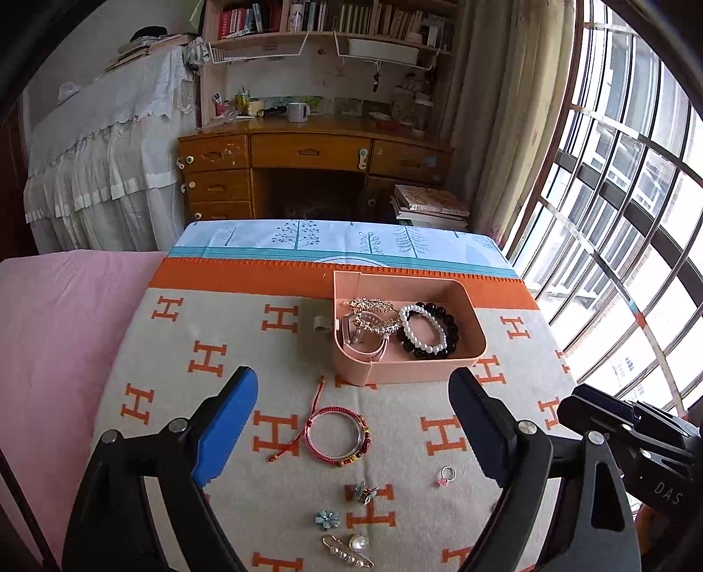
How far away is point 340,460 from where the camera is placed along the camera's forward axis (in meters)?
0.221

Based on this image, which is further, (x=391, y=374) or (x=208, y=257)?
(x=208, y=257)

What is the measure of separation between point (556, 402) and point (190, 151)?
138.4cm

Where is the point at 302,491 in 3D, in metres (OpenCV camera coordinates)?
(-0.043, 0.175, 0.198)

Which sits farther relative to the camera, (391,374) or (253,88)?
(253,88)

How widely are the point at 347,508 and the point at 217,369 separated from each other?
202 mm

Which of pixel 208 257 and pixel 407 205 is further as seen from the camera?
pixel 407 205

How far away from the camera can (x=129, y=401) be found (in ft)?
0.728

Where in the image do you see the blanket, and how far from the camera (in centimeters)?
[220,335], 30.7 centimeters

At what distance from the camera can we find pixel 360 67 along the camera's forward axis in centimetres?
105.4

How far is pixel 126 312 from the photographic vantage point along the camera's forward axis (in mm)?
442

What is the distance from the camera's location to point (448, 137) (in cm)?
100.6

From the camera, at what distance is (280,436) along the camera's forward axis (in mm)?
234

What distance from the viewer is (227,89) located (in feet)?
3.504

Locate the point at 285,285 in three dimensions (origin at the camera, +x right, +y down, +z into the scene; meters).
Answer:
(-0.091, -0.019, 0.378)

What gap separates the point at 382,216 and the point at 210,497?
1.167 metres

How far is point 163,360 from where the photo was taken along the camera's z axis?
0.269m

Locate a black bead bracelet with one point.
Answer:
(451, 328)

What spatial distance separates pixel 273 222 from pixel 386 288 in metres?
0.277

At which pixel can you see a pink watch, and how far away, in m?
(367, 350), 0.302 m
